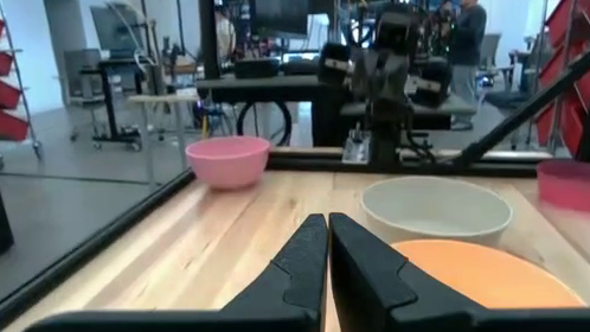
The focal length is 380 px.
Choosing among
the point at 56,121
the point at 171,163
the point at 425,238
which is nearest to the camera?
the point at 425,238

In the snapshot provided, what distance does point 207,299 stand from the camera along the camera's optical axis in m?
0.398

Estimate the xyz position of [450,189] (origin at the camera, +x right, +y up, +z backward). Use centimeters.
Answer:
(21.5, -3.2, -52.9)

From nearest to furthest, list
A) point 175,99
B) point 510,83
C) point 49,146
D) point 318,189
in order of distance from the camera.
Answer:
point 318,189, point 175,99, point 510,83, point 49,146

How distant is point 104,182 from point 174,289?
10.621 feet

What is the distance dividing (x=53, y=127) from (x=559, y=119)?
17.406 feet

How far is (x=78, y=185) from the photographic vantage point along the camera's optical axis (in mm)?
3235

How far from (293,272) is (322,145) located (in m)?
1.047

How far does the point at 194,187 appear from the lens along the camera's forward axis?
708 mm

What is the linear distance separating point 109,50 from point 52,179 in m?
1.546

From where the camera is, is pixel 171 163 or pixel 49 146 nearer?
pixel 171 163

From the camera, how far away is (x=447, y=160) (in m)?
0.731

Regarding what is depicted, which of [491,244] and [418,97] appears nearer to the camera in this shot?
[491,244]

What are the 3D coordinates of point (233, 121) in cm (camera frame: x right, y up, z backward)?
(-28.1, 20.4, -176.4)

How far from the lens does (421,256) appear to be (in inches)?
14.21

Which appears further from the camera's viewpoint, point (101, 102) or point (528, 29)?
point (101, 102)

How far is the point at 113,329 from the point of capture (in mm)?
34

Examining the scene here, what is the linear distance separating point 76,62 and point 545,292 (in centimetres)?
519.0

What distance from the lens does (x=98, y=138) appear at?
173.66 inches

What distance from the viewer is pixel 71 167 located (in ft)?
12.202

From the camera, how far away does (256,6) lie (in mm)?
1417

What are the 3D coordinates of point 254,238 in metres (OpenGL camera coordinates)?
(-0.055, -0.098, -0.518)

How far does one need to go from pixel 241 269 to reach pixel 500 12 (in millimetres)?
4575
